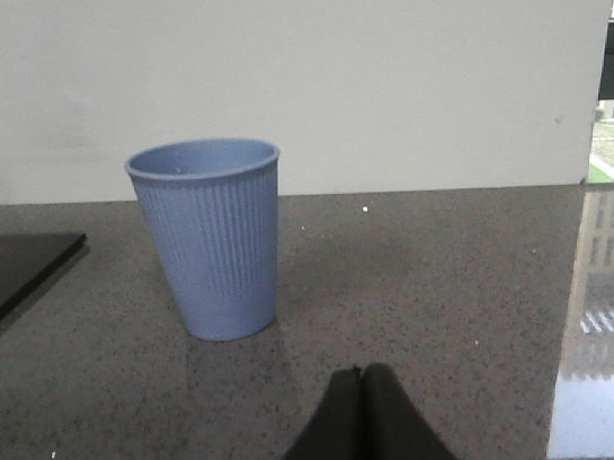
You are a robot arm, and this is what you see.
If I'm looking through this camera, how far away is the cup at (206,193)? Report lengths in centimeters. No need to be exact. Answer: ~27 cm
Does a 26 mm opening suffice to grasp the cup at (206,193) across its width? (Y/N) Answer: N
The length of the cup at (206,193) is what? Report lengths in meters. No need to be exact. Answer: ~0.12 m
